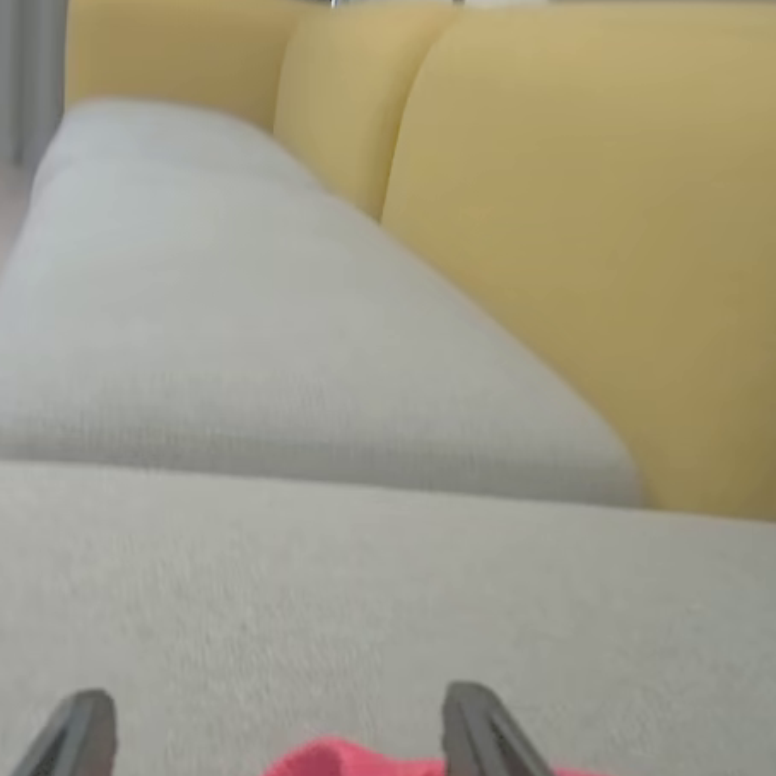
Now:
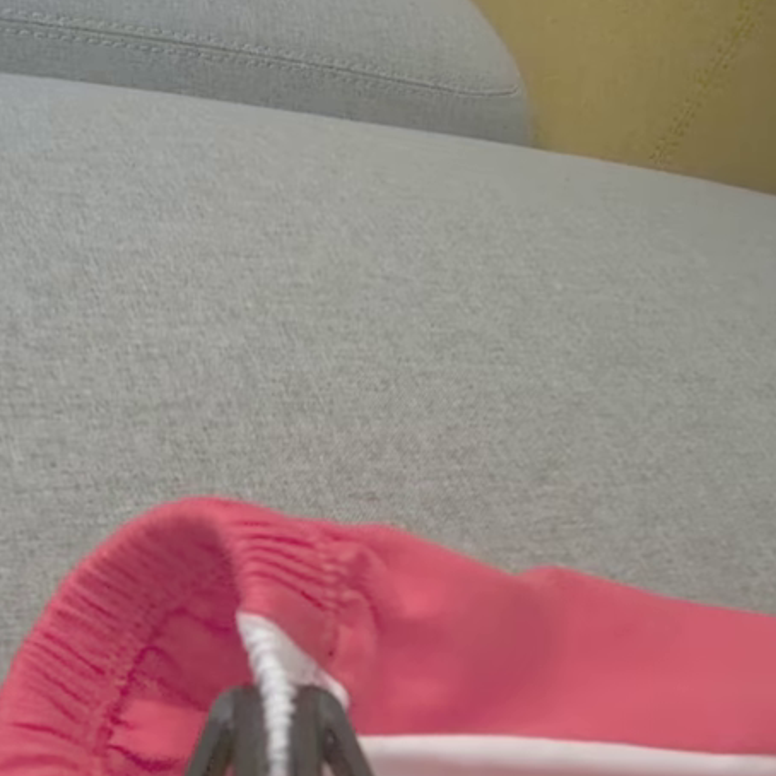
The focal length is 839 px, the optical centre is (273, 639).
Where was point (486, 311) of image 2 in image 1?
[558, 620]
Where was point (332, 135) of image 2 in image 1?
[458, 509]
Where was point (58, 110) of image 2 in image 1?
[276, 500]
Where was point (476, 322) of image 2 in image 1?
[549, 627]
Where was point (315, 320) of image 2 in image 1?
[433, 625]
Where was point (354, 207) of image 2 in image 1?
[468, 555]
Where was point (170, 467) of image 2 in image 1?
[331, 706]
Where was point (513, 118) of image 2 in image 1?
[622, 484]
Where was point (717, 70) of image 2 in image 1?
out of view
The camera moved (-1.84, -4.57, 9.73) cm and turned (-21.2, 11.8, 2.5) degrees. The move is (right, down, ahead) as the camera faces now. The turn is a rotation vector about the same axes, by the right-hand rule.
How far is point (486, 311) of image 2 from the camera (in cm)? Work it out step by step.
Match in image 1: (558, 620)
Lens distortion: small
With the camera's turn undone = (558, 620) rotated by (21.2, -11.8, -2.5) degrees = (381, 290)
Shift in x = 381 − 486 = -105 px
Pixels from centre = 381 − 273 = 108 px
Depth = (focal length × move right − pixels from centre × move ahead) ÷ shift = (839 × (-1.84) − 108 × 9.73) ÷ (-105) = (-1543.76 − 1050.84) ÷ (-105) = -2594.6 ÷ (-105) = 24.7 cm
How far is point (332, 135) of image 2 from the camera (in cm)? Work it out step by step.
Match in image 1: (458, 509)
Lens distortion: small
With the camera's turn undone = (458, 509) rotated by (21.2, -11.8, -2.5) degrees = (280, 156)
Shift in x = 280 − 332 = -52 px
Pixels from centre = 280 − 273 = 7 px
Depth = (focal length × move right − pixels from centre × move ahead) ÷ shift = (839 × (-1.84) − 7 × 9.73) ÷ (-52) = (-1543.76 − 68.11) ÷ (-52) = -1611.87 ÷ (-52) = 31.0 cm
